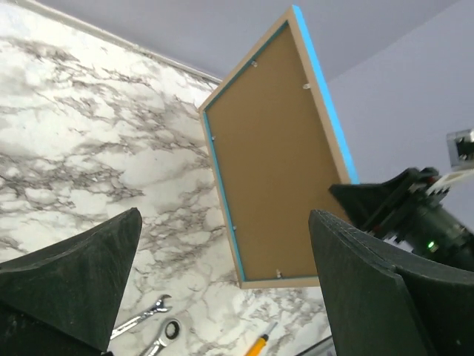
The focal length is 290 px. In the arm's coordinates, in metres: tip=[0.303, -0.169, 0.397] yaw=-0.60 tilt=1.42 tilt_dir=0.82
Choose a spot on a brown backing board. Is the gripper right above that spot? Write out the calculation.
Brown backing board: pixel (277, 166)
Where the gripper would land: (47, 289)
Gap right in the image ≈ 0.254 m
Gap up in the image ≈ 0.206 m
Image right, in the arm's axes = (cos(yaw), sin(yaw)) = (cos(-0.60), sin(-0.60)) = (0.825, -0.565)
Image up, in the arm's axes = (-sin(yaw), cos(yaw)) = (0.565, 0.825)
Move = gap right * image right + gap up * image up = 0.254 * (0.825, -0.565) + 0.206 * (0.565, 0.825) = (0.326, 0.026) m
New position = tip + move = (0.303, -0.169) + (0.326, 0.026) = (0.629, -0.143) m
Distance to move = sqrt(0.326^2 + 0.026^2) = 0.327 m
Lined up (within 0.02 m)? 0.327 >= 0.02, so no
